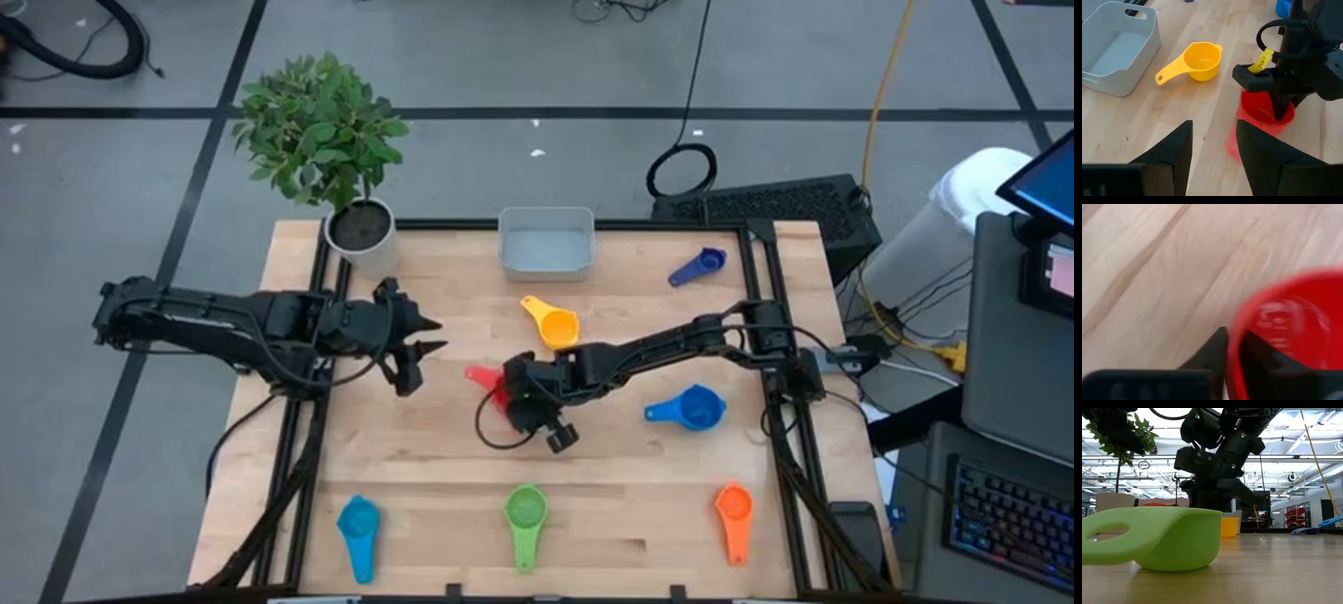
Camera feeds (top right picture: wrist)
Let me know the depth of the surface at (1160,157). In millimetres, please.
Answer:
By my estimate, the surface at (1160,157) is 61 millimetres from the camera.
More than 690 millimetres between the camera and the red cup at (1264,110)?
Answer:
No
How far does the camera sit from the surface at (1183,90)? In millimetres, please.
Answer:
Along the camera's viewing axis, the surface at (1183,90) is 361 millimetres out.
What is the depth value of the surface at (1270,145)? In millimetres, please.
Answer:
The distance between the lens and the surface at (1270,145) is 73 millimetres.
